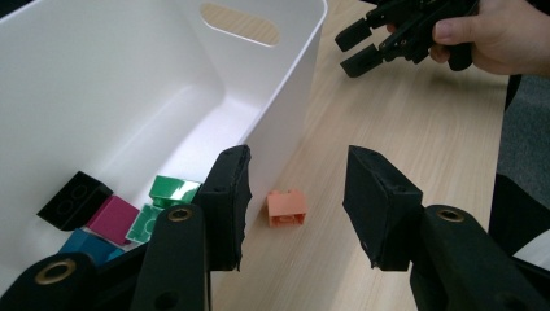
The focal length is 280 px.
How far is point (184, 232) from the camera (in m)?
0.06
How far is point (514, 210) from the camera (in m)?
0.34
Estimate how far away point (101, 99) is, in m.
0.26
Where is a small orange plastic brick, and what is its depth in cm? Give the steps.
Location: (287, 207)
Edge pixels: (268, 209), (306, 206)
Size in pixels = sqrt((306 - 268)**2 + (209 - 206)**2) = 38 px
Actual size ~ 3.3 cm
Depth = focal length * actual size / size in pixels = 280 * 3.3 / 38 = 24.3 cm
